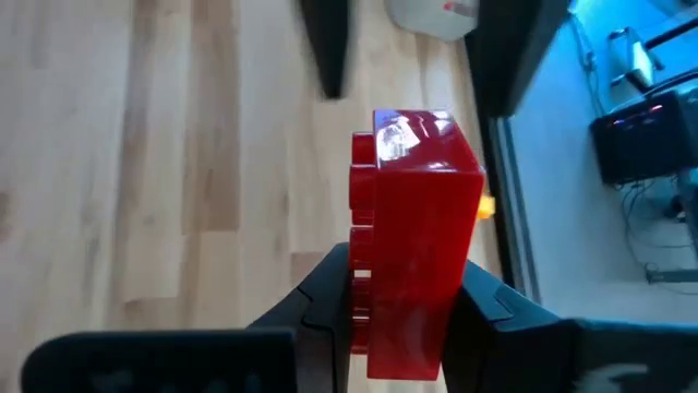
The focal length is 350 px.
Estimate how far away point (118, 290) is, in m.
0.24
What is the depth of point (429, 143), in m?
0.07
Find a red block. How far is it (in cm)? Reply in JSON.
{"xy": [413, 231], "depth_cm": 6.8}
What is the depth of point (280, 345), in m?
0.04
